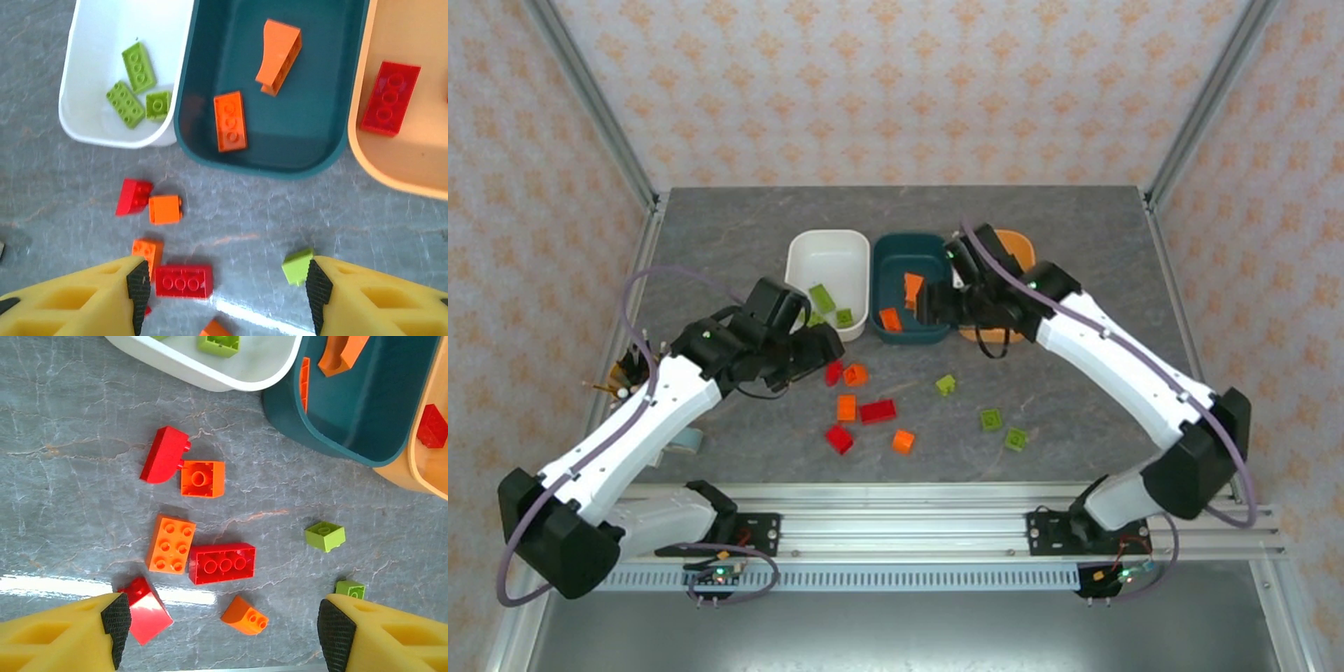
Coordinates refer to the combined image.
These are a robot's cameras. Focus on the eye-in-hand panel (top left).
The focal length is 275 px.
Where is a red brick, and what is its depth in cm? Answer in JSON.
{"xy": [390, 97], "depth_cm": 24.8}
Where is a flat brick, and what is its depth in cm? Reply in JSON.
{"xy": [230, 121], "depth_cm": 31.1}
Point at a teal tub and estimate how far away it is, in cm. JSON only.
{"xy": [315, 105], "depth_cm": 29.1}
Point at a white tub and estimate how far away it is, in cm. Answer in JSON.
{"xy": [98, 42], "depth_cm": 36.3}
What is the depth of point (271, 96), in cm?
30.8
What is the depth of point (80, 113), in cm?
34.8
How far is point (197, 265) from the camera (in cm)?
32.0
